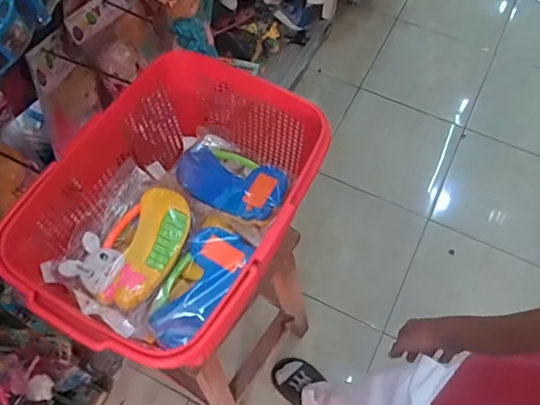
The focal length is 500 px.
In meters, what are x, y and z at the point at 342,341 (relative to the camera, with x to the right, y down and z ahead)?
(0.201, 0.386, 1.389)

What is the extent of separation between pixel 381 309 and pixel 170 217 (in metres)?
0.884

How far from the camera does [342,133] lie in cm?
161.9

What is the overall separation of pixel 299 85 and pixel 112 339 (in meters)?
1.412

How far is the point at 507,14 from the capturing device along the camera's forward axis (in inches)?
89.21

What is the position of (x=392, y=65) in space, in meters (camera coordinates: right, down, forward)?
(0.494, -0.553, 2.007)

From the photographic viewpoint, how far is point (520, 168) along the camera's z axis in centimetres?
159.4

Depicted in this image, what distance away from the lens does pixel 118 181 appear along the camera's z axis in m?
0.745

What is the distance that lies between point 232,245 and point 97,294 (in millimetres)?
195

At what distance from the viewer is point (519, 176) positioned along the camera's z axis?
1586 mm

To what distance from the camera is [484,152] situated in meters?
1.622

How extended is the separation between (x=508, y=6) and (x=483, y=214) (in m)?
1.229

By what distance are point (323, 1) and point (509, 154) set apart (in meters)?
0.800

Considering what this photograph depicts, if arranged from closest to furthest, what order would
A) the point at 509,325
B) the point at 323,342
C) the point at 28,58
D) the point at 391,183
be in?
1. the point at 509,325
2. the point at 28,58
3. the point at 323,342
4. the point at 391,183

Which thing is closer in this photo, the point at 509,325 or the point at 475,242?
the point at 509,325

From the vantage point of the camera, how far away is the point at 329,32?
1821 millimetres

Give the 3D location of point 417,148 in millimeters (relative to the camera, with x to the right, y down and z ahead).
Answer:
(483, -176, 1633)

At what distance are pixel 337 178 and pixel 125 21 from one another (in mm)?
842

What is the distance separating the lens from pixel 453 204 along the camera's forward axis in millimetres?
1569

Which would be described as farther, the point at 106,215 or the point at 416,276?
the point at 416,276

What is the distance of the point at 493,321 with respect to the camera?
55.3 centimetres

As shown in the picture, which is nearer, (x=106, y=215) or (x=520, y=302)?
(x=106, y=215)

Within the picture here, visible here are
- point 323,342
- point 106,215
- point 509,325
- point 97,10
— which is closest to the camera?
point 509,325
